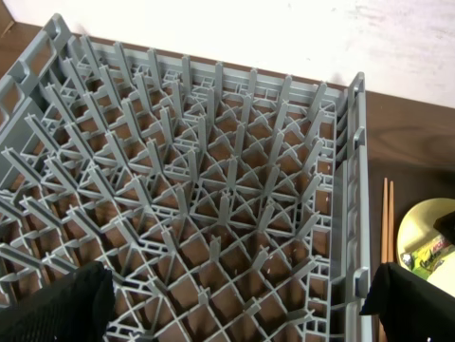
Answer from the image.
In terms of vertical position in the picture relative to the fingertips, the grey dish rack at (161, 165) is further up.
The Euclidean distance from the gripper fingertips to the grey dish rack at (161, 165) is 37 centimeters.
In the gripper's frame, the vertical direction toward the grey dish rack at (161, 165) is down.
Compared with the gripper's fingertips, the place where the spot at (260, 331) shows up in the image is lower.
